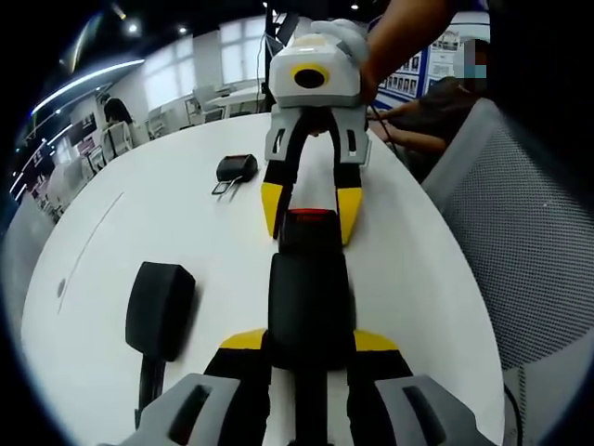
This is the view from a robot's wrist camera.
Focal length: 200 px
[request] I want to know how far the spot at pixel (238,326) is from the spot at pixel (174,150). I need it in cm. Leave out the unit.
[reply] 48.6
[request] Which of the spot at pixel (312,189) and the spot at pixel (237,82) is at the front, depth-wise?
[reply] spot at pixel (312,189)
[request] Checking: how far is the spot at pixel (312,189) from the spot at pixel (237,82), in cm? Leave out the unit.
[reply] 383.6
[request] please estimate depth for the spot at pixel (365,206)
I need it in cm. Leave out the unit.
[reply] 20.9
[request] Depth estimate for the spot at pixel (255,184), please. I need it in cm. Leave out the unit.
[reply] 24.3
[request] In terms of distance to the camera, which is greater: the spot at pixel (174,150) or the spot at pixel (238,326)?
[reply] spot at pixel (174,150)
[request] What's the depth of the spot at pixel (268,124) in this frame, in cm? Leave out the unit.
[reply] 44.2
